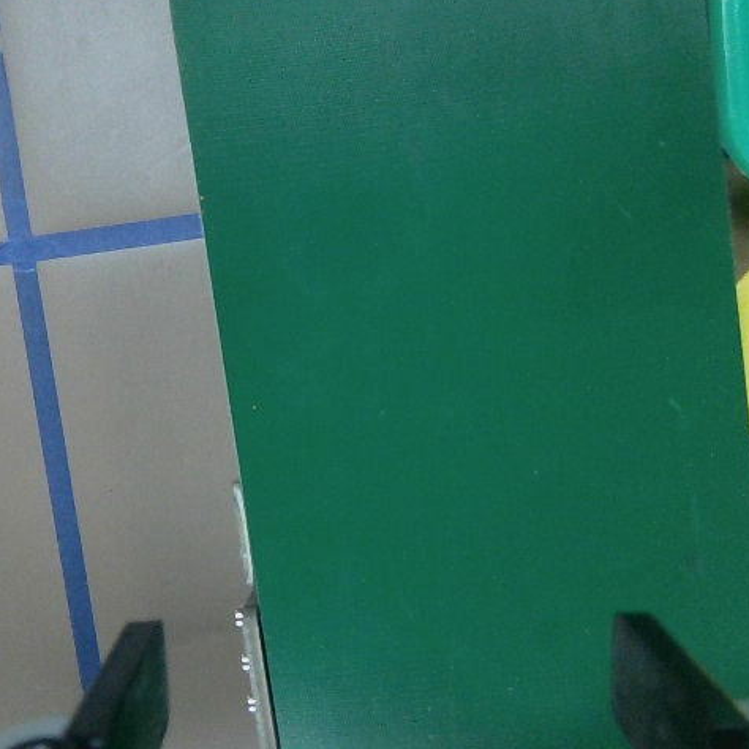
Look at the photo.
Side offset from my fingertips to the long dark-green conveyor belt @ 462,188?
Right: 1.0 inches.
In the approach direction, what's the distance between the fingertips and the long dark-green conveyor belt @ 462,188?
2.5 inches.
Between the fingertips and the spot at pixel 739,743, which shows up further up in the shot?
The fingertips.
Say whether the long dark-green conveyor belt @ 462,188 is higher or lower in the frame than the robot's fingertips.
Higher.
